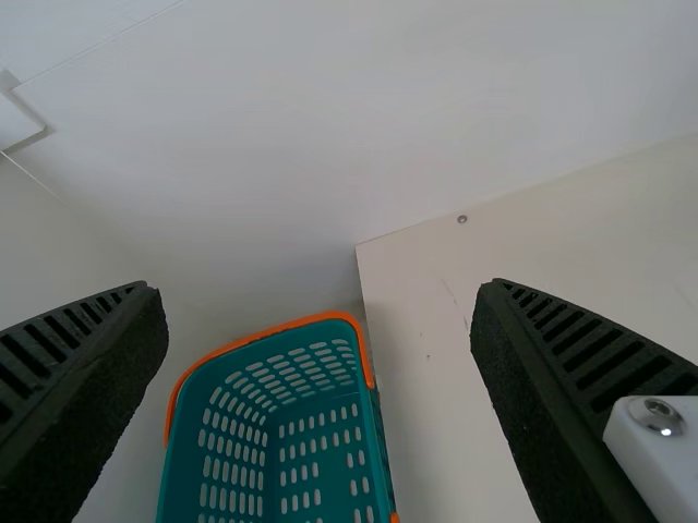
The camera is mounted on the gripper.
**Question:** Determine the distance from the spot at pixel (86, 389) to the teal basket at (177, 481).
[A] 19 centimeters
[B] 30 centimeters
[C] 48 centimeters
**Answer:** [C] 48 centimeters

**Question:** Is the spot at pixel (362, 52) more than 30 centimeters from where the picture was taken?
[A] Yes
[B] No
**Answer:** [A] Yes

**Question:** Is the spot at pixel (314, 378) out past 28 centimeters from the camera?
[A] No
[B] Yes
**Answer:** [B] Yes

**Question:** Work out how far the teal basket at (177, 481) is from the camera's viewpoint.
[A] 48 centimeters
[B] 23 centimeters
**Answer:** [A] 48 centimeters

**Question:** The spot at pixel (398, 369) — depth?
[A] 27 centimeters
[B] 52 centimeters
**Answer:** [B] 52 centimeters

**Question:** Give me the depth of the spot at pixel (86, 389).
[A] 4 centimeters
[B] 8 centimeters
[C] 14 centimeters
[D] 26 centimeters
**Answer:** [B] 8 centimeters

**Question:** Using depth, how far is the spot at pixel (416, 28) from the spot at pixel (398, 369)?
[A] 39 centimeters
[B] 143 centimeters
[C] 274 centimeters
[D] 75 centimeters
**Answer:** [A] 39 centimeters

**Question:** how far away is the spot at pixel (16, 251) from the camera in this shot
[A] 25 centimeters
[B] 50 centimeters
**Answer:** [B] 50 centimeters

